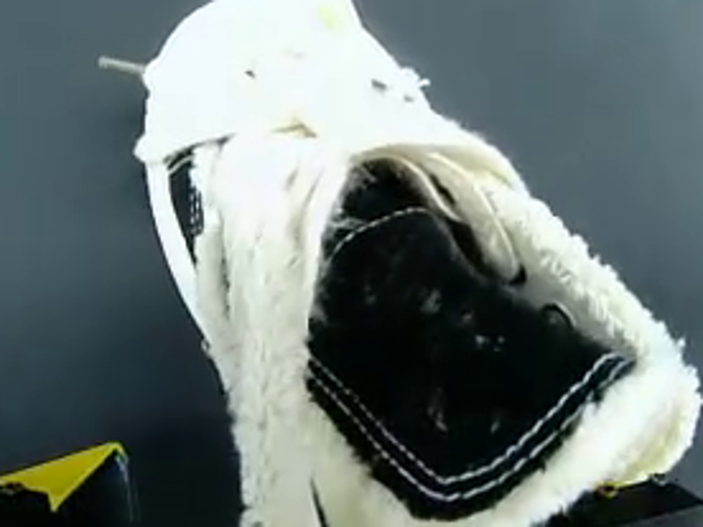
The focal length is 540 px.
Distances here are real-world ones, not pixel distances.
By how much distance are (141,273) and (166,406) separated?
0.04 meters

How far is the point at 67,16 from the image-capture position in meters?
0.19

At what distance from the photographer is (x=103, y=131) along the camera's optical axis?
0.18 meters

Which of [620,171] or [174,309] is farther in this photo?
[620,171]

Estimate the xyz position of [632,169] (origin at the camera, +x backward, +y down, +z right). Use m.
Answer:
(-0.230, -0.045, 0.135)

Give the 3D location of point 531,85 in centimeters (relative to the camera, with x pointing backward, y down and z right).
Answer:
(-22.8, -8.1, 8.3)

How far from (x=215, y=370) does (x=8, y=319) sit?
0.247 feet

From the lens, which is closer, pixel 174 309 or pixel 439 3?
pixel 174 309

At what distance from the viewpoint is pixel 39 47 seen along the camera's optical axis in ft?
0.60

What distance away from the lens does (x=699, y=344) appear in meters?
0.21

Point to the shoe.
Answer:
(373, 408)

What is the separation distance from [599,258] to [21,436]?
23.1 cm

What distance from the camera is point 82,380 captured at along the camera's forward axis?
15.8 cm

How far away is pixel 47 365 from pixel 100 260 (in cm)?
4.0

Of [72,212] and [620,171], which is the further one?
[620,171]

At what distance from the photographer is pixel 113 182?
0.18 metres

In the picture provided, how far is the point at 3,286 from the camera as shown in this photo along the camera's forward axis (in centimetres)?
15.9

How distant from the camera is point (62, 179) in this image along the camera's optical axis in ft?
0.57
